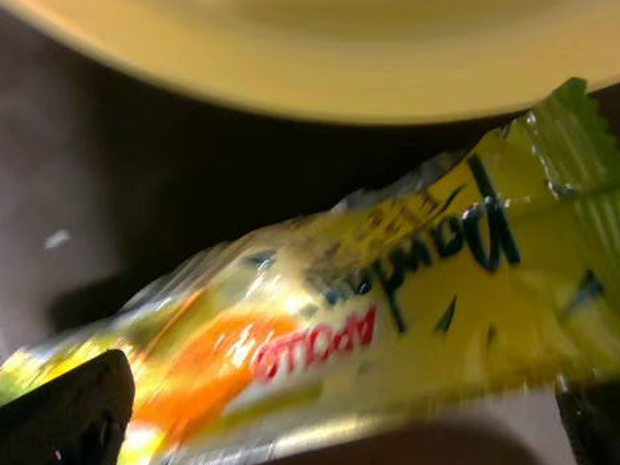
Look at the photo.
- How far is the spot at pixel (531, 33) from where the picture was taken? Use mm. Answer in a sentence.
- The photo places the spot at pixel (531, 33) at a depth of 71 mm.
- If I'm looking through this camera, how far away is the spot at pixel (300, 381)? Use mm. Answer in a sentence.
- The scene depth at the spot at pixel (300, 381) is 88 mm.
- Checking: how far is the spot at pixel (494, 364) from my camera right now? Use mm. Answer in a sentence.
- The spot at pixel (494, 364) lies at roughly 70 mm from the camera.
- What depth would a depth sensor at the camera report for the spot at pixel (541, 273)? Use mm. Answer in a sentence.
- From the lens, the spot at pixel (541, 273) is about 67 mm away.
- How far are the spot at pixel (418, 44) and the spot at pixel (541, 273) from each other? Use mm. Answer in a sentence.
- The direct distance between the spot at pixel (418, 44) and the spot at pixel (541, 273) works out to 44 mm.
- What's the depth of the spot at pixel (311, 56) in this frame? Use mm. Answer in a sentence.
- The photo places the spot at pixel (311, 56) at a depth of 74 mm.
